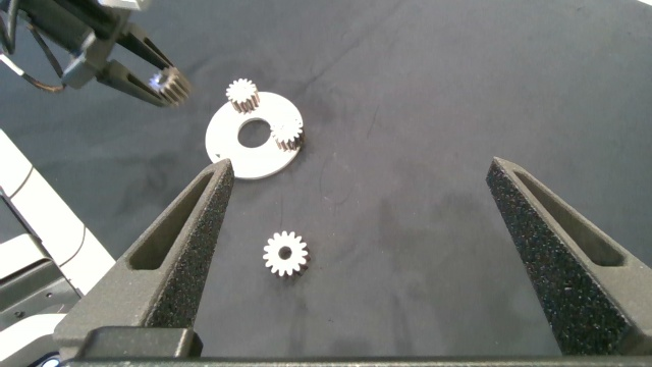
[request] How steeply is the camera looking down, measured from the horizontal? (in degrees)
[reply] 67
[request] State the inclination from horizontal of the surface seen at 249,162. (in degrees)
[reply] 5
